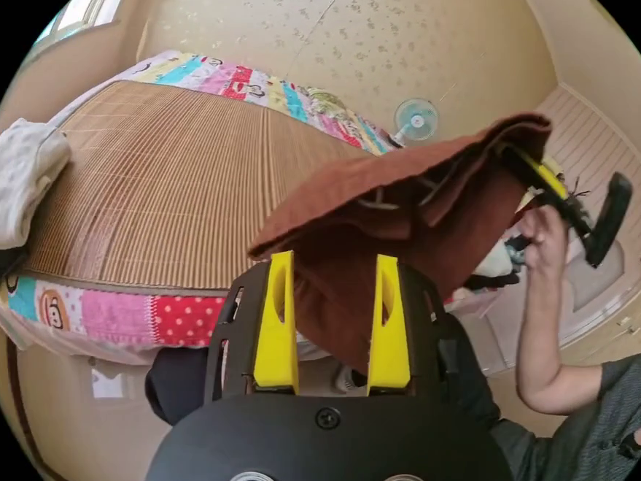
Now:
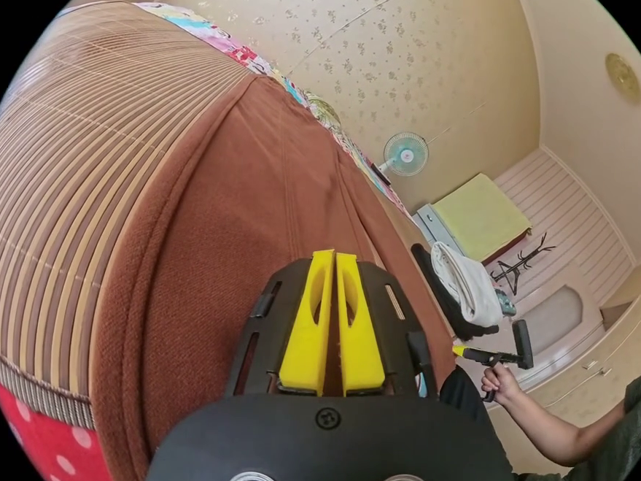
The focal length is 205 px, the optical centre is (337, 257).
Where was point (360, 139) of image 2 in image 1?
[370, 115]
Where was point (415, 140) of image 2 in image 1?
[422, 104]
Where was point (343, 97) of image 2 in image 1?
[342, 82]
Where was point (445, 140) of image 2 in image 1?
[455, 95]
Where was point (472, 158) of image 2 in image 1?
[489, 108]
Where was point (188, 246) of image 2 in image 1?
[245, 258]
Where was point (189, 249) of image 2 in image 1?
[246, 259]
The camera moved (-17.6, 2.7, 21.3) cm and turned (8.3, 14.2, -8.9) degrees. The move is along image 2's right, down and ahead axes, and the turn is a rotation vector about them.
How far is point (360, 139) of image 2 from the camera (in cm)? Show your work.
In image 1: (370, 115)
Lens distortion: too large to triangulate
Depth ≈ 198.8 cm
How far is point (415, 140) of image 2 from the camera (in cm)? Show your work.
In image 1: (422, 104)
Lens distortion: too large to triangulate
Depth ≈ 175.3 cm
